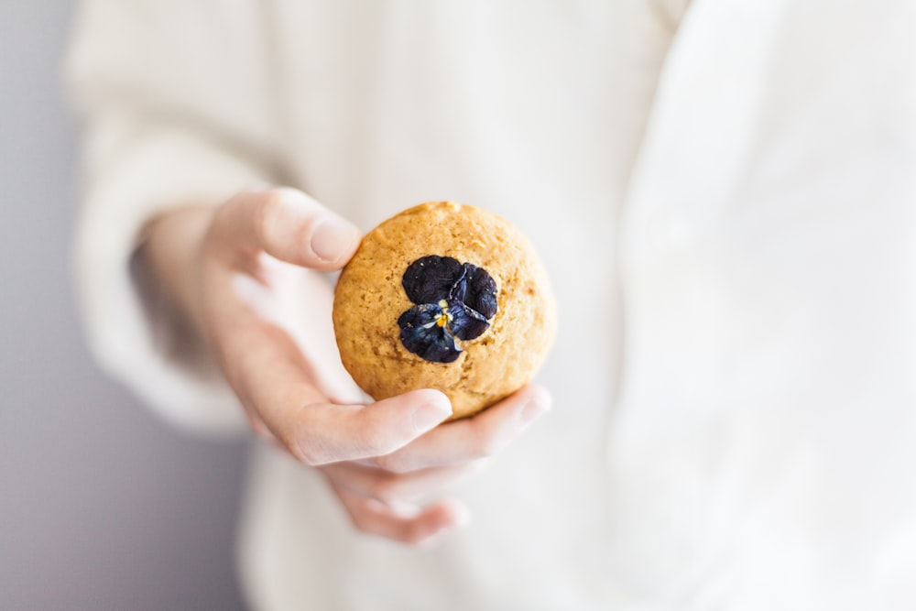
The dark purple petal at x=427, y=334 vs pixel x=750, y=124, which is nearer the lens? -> The dark purple petal at x=427, y=334.
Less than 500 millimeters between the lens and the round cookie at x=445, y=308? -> Yes.
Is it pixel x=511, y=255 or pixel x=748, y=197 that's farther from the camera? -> Pixel x=748, y=197.
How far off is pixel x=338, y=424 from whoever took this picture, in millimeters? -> 317 millimeters.
